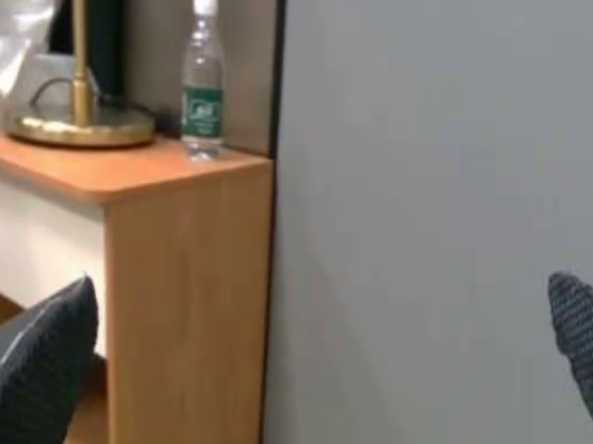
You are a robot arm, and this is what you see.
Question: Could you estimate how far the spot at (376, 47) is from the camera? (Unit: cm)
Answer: The camera is 72.7 cm from the spot at (376, 47).

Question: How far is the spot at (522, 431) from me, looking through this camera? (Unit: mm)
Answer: Approximately 668 mm.

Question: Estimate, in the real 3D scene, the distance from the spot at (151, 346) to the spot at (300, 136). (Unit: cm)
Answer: Somewhere around 31.6 cm.

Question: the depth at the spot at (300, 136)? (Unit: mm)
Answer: About 810 mm from the camera.

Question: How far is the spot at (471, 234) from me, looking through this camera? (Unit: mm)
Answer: It's 679 mm away.

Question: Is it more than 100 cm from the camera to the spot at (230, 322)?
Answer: nope

